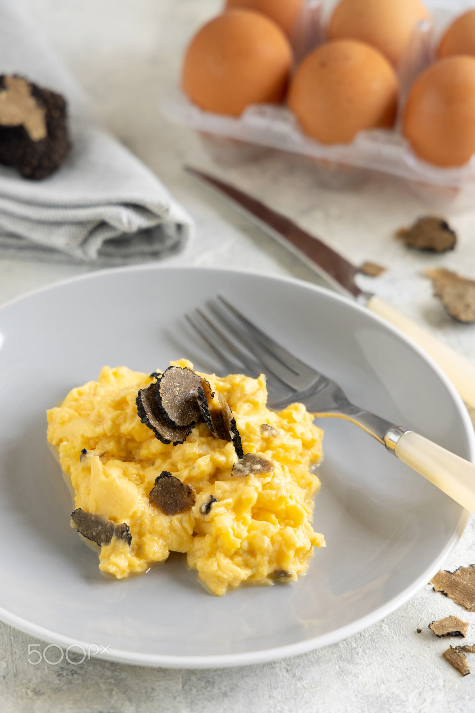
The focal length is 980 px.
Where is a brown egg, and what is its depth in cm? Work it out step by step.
Pixel: (344, 91)
Edges: (292, 110), (395, 74)
Span in the image = √((395 − 292)² + (110 − 74)²) = 109 px
True span ≈ 5.0 cm
Distance from the camera = focal length × true span / span in the image = 980 × 5.0 / 109 = 45.0 cm
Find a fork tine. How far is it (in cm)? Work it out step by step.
Pixel: (260, 351)
Edges: (207, 303), (301, 387)
Span in the image = √((301 − 207)² + (387 − 303)²) = 126 px
True span ≈ 4.8 cm
Distance from the camera = focal length × true span / span in the image = 980 × 4.8 / 126 = 37.3 cm
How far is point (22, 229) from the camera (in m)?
0.431
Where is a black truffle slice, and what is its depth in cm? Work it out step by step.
Pixel: (157, 418)
Edges: (139, 391), (178, 443)
Span in the image = √((178 − 139)² + (443 − 391)²) = 65 px
True span ≈ 2.0 cm
Distance from the camera = focal length × true span / span in the image = 980 × 2.0 / 65 = 30.2 cm
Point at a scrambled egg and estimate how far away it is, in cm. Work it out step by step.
Pixel: (203, 464)
Edges: (48, 430), (323, 539)
Span in the image = √((323 − 48)² + (539 − 430)²) = 296 px
True span ≈ 9.2 cm
Distance from the camera = focal length × true span / span in the image = 980 × 9.2 / 296 = 30.5 cm
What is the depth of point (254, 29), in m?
0.465
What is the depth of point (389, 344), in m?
0.357
